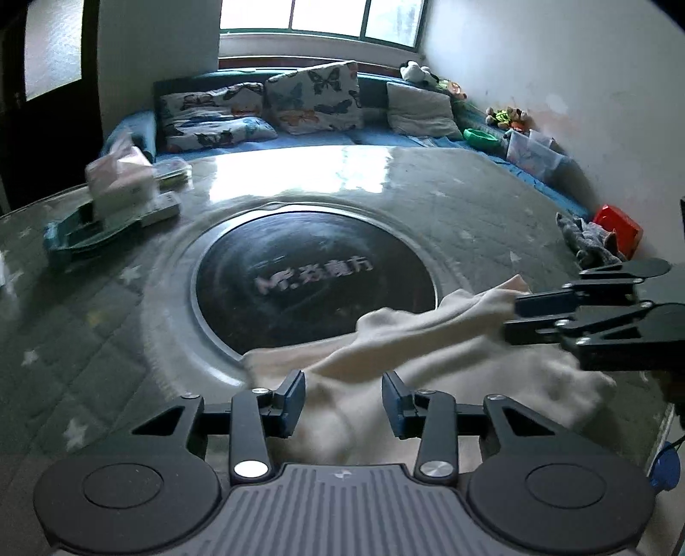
Operator: distance camera the point at 424,45
Report lengths in m.
Robot: 2.421
Operator: distance camera the point at 448,181
Report lengths in m.
Robot: 0.525
Operator: distance camera the point at 190,341
Report lengths in m.
Robot: 0.221
Operator: distance camera the point at 351,271
Report lengths in m.
Robot: 0.307
Operator: distance camera the point at 302,293
Report lengths in m.
Robot: 0.276
Operator: distance camera the point at 266,212
Report lengths in m.
Robot: 0.362
